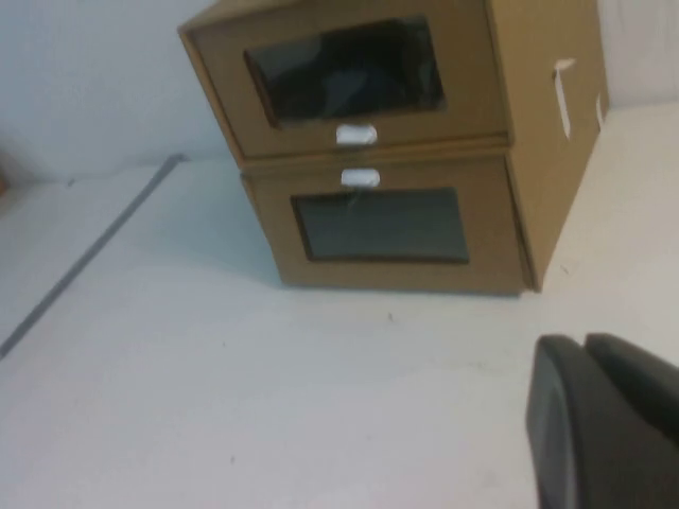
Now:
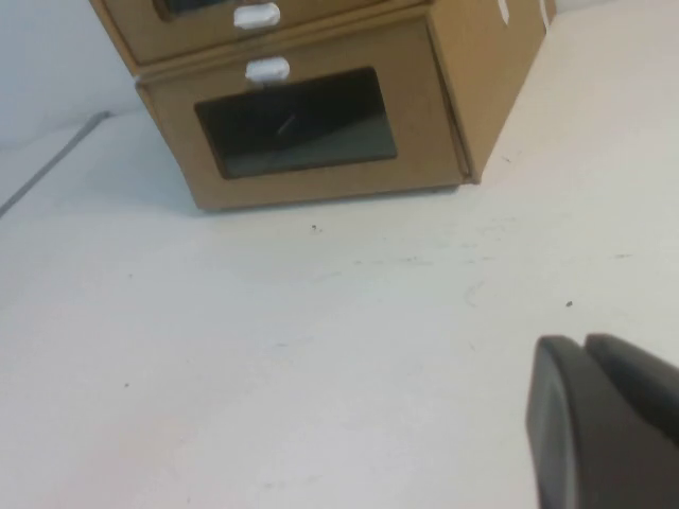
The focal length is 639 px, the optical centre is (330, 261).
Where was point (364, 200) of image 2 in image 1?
[433, 291]
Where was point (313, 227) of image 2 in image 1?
[389, 316]
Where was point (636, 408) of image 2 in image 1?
on the gripper
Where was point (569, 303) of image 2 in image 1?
hidden
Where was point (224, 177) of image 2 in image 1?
[310, 259]
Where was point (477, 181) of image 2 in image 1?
[539, 291]
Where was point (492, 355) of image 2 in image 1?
hidden
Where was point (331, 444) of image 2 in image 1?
out of view
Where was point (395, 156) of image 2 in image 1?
[466, 262]
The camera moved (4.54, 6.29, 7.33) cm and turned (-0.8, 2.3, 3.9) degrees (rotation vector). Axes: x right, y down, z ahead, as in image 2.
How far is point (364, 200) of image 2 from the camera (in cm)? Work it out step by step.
In image 1: (433, 291)
Lens distortion: small
Without the rotation = (433, 291) rotated by (0.8, -2.3, -3.9) degrees = (408, 276)
Disparity in y = 276 - 200 = 76 px
Pixels from centre = 276 - 261 = 15 px
Depth = (focal length * move down - pixels from centre * move ahead) / disparity = (639 * 6.29 - 15 * 7.33) / 76 = (4019.31 - 109.95) / 76 = 3909.36 / 76 = 51.4 cm
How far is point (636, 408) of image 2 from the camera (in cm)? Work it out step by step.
In image 1: it moves with the camera, so can't triangulate
Depth ≈ 8.7 cm
